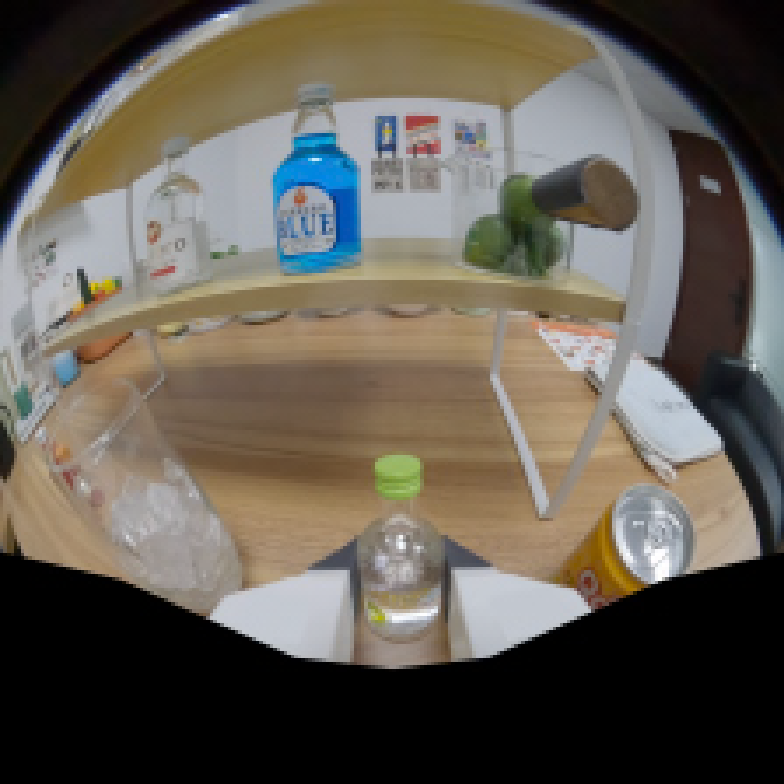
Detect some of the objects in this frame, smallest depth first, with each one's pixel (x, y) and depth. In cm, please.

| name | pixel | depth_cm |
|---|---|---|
| wooden muddler | [586, 190] | 4.8 |
| green lime | [516, 194] | 8.9 |
| green lime | [558, 243] | 9.7 |
| blue liquor bottle | [316, 194] | 9.9 |
| clear glass container | [176, 215] | 10.4 |
| clear glass container | [491, 232] | 10.4 |
| green lime | [488, 243] | 10.8 |
| wooden shelf | [393, 271] | 11.6 |

